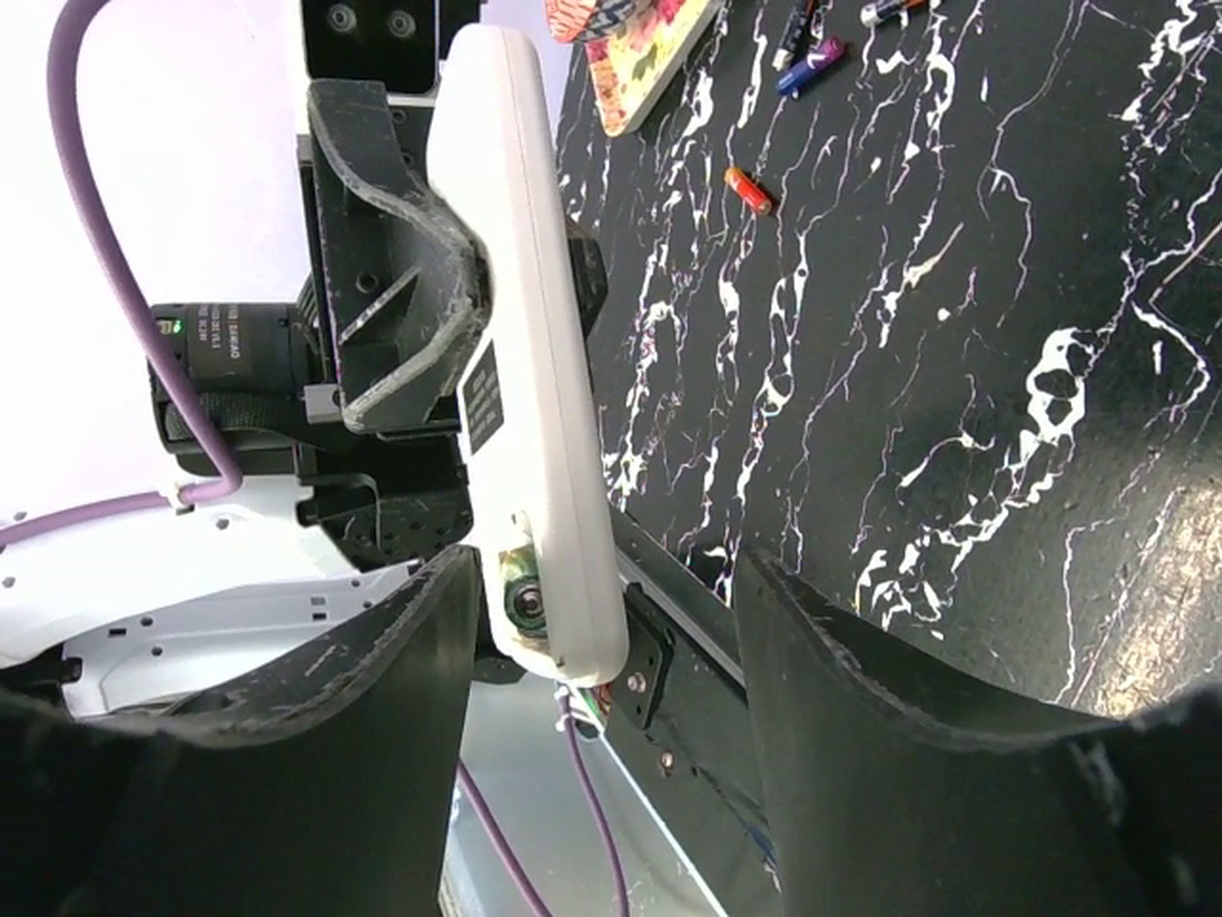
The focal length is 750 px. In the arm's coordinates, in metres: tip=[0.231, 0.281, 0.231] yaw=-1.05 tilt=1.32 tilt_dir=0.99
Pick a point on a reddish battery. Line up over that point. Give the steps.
Reddish battery: pixel (757, 199)
Spot straight below the gripper: (609, 564)
Offset right in the image ≈ -0.178 m, ignoring height (the point only appears right of the landing spot because of the viewpoint)
Offset up in the image ≈ 0.220 m
Image right, in the arm's axes = (cos(yaw), sin(yaw)) = (cos(-1.05), sin(-1.05)) = (0.498, -0.867)
Image up, in the arm's axes = (-sin(yaw), cos(yaw)) = (0.867, 0.498)
Move = offset right · image right + offset up · image up = -0.178 · (0.498, -0.867) + 0.220 · (0.867, 0.498) = (0.102, 0.264) m
Goal = tip + move = (0.231, 0.281) + (0.102, 0.264) = (0.333, 0.545) m
Length of the move = √(0.102² + 0.264²) = 0.283 m
Lined up before the move (within 0.02 m)? 0.283 ≥ 0.02, so no
